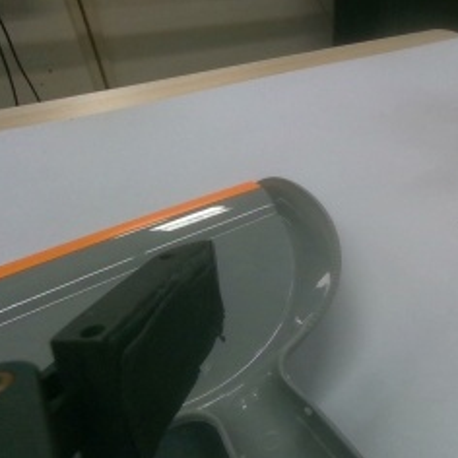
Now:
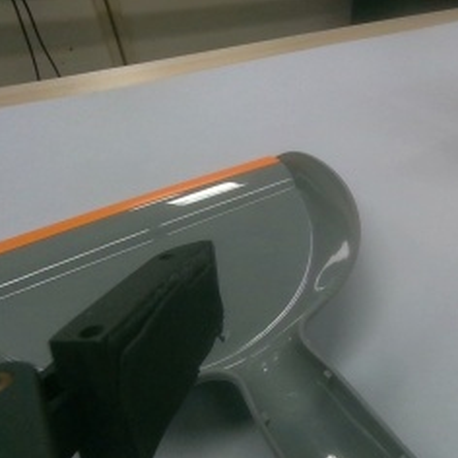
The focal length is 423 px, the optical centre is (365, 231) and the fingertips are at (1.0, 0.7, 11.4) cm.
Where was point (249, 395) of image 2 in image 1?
[227, 434]
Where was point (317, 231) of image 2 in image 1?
[298, 259]
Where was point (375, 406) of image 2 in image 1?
[355, 441]
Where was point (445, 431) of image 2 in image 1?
out of view
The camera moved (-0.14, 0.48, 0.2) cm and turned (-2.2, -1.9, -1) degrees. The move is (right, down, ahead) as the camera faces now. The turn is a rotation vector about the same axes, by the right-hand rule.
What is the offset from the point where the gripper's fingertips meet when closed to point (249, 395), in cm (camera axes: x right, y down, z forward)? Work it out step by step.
Match in image 1: (227, 434)
Lens distortion: small, but the parallax is too slight for a reliable depth
Estimated depth ≈ 14.9 cm
Right of the camera = (x - centre x) · depth / focal length = (249 - 365) · 14.9 / 423 = -4.1 cm
Down from the camera = (y - centre y) · depth / focal length = (395 - 231) · 14.9 / 423 = 5.8 cm
From the fingertips = (right, down, depth) - fingertips = (-4.1, 5.8, 14.9) - (1.0, 0.7, 11.4) = (-5.1, 5.1, 3.5) cm
If I closed now, would that point be between the fingertips? no
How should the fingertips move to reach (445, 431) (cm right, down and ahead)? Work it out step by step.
Match in image 1: out of view, so can't triangulate
Estimated depth ≈ 15.8 cm
Right of the camera = (x - centre x) · depth / focal length = (445 - 365) · 15.8 / 423 = 3.0 cm
Down from the camera = (y - centre y) · depth / focal length = (431 - 231) · 15.8 / 423 = 7.5 cm
From the fingertips = (right, down, depth) - fingertips = (3.0, 7.5, 15.8) - (1.0, 0.7, 11.4) = (2.0, 6.8, 4.4) cm
If I closed now, would that point be between the fingertips? no
